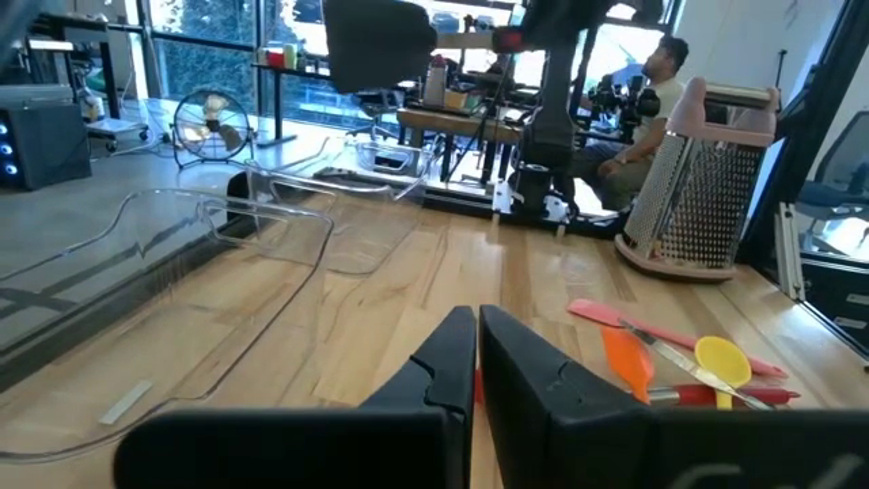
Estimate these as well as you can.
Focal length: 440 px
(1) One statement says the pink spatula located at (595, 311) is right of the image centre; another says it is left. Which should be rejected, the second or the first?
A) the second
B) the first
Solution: A)
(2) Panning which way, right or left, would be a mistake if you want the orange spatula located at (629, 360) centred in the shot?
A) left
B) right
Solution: A)
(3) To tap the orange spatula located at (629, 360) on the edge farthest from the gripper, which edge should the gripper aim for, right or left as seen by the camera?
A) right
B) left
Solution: A)
